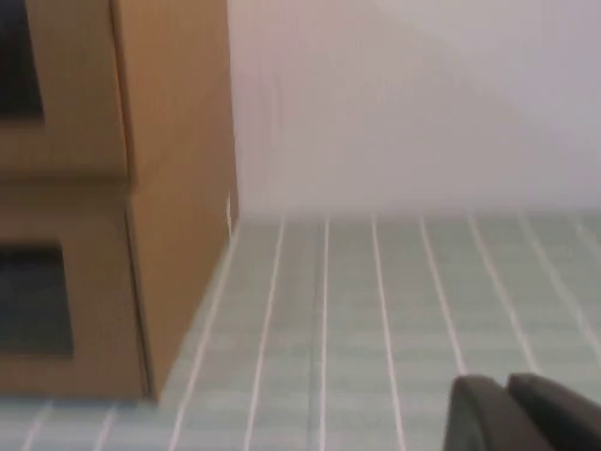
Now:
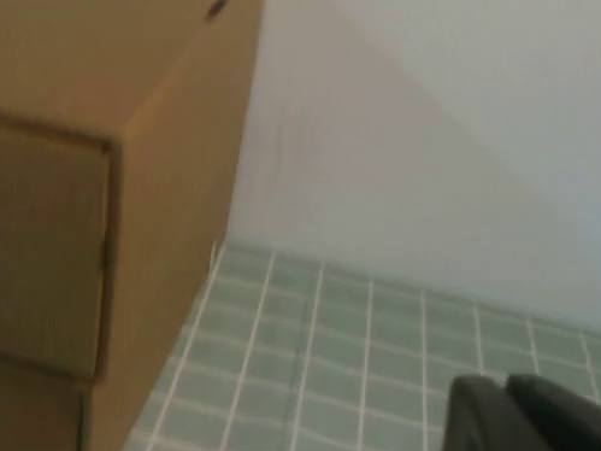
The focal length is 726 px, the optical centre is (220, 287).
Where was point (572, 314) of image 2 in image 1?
[549, 204]
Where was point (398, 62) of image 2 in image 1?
[329, 24]
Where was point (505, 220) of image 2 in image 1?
[459, 133]
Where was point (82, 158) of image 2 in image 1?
out of view
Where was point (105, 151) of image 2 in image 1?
out of view
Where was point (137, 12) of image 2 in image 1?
out of view
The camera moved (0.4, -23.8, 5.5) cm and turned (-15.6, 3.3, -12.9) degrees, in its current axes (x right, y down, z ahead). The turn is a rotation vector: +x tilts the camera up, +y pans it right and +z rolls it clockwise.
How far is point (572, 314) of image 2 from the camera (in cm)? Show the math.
Same point in image 1: (549, 204)
Lens distortion: small
Corrected for the turn = (549, 204) rotated by (15.6, -3.3, 12.9) degrees = (550, 75)
Parallax in y = 75 − 314 = -239 px
Pixels from centre = 75 − 287 = -212 px
Depth = (focal length × move down − pixels from centre × move ahead) / parallax = (726 × (-23.8) − (-212) × 5.5) / (-239) = (-17278.8 − (-1166)) / (-239) = -16112.8 / (-239) = 67.4 cm
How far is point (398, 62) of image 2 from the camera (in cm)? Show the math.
Same point in image 1: (329, 24)
Lens distortion: small
Corrected for the turn = (329, 24) rotated by (15.6, -3.3, 12.9) degrees = (387, -192)
Parallax in y = -192 − 62 = -254 px
Pixels from centre = -192 − 287 = -479 px
Depth = (focal length × move down − pixels from centre × move ahead) / parallax = (726 × (-23.8) − (-479) × 5.5) / (-254) = (-17278.8 − (-2634.5)) / (-254) = -14644.3 / (-254) = 57.7 cm
